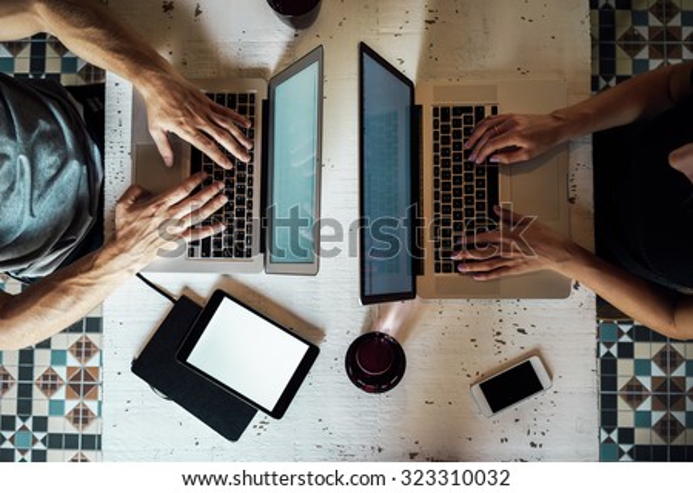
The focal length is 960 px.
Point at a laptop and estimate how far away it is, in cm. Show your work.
Position in the image: (445, 182)
Endpoints: (436, 83), (458, 296)
Apparent size = sqrt((458 - 436)^2 + (296 - 83)^2) = 214 px
Real size ≈ 34.6 cm
Depth = focal length * real size / apparent size = 960 * 34.6 / 214 = 155.2 cm
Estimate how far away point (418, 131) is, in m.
1.551
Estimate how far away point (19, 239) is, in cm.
146.9
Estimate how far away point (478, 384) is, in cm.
154.0
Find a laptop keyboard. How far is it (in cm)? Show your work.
Position in the image: (233, 191)
Endpoints: (225, 258), (237, 94)
Apparent size = sqrt((237 - 225)^2 + (258 - 94)^2) = 164 px
Real size ≈ 26.4 cm
Depth = focal length * real size / apparent size = 960 * 26.4 / 164 = 154.5 cm
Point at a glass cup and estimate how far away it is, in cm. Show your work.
Position in the image: (374, 362)
Endpoints: (362, 335), (390, 389)
Apparent size = sqrt((390 - 362)^2 + (389 - 335)^2) = 61 px
Real size ≈ 9.7 cm
Depth = focal length * real size / apparent size = 960 * 9.7 / 61 = 152.7 cm
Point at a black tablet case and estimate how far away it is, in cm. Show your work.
Position in the image: (188, 379)
Endpoints: (157, 328), (236, 439)
Apparent size = sqrt((236 - 157)^2 + (439 - 328)^2) = 136 px
Real size ≈ 22.0 cm
Depth = focal length * real size / apparent size = 960 * 22.0 / 136 = 155.3 cm
